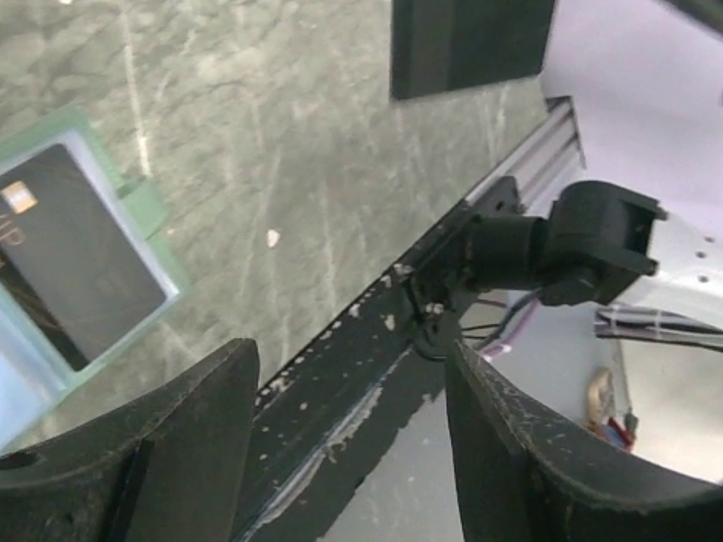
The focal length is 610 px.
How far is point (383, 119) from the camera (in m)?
0.445
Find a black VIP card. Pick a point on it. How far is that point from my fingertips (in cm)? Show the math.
Where the fingertips would meet: pixel (379, 356), depth ≈ 14.9 cm
Black VIP card: pixel (37, 223), depth ≈ 24.7 cm
Forward = object depth - fingertip depth = 24.7 - 14.9 = 9.8 cm
Right of the fingertips ≈ -14.0 cm
Down from the fingertips ≈ -4.2 cm
Total distance = √(forward² + right² + down²) = √(9.8² + (-14.0)² + (-4.2)²) = 17.6 cm
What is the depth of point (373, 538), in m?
0.440
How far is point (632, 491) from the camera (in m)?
0.061
